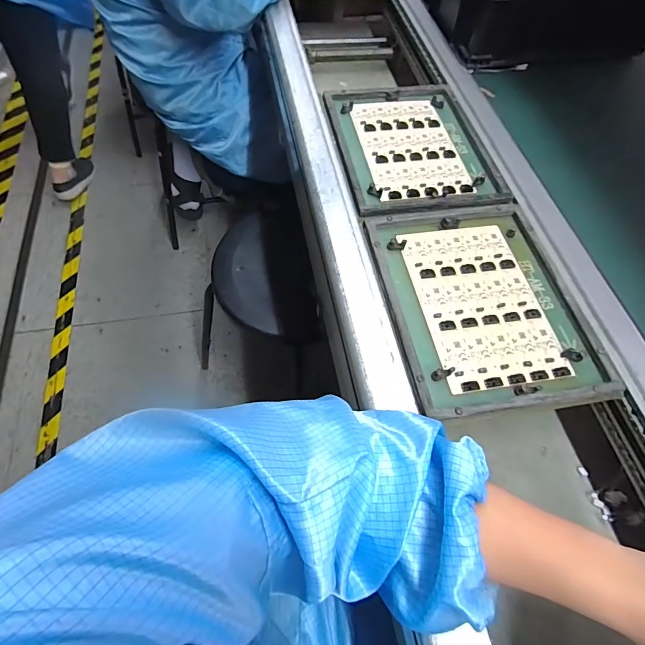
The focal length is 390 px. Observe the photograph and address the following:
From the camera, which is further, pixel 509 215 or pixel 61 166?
pixel 61 166

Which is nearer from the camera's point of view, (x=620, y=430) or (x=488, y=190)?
(x=620, y=430)

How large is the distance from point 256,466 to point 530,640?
1.111ft

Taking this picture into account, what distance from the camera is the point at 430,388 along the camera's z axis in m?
0.380

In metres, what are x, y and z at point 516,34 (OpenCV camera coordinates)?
(0.289, -0.433, 0.582)

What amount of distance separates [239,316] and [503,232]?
0.441 metres

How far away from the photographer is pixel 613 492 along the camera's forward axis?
443 mm

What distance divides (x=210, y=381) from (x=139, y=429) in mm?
878

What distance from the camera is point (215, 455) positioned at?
25.1 centimetres

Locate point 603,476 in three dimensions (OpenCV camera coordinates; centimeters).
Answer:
(31.0, 16.9, 45.9)

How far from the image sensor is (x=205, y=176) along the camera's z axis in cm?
112.1

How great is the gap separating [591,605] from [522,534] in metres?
0.050

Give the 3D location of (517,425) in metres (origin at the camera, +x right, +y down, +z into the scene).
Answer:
(0.228, 0.120, 0.480)

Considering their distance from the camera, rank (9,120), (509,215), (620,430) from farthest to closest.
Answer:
1. (9,120)
2. (509,215)
3. (620,430)

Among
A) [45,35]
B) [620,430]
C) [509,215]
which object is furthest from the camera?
[45,35]

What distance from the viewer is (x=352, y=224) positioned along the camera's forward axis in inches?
18.02

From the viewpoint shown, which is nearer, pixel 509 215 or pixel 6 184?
pixel 509 215

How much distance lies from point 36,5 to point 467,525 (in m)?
1.510

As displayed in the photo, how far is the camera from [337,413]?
1.016 feet

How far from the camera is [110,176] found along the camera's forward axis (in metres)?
1.378

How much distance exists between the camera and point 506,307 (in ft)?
1.408

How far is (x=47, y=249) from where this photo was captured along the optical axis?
1.258 m

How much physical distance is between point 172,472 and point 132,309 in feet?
3.569
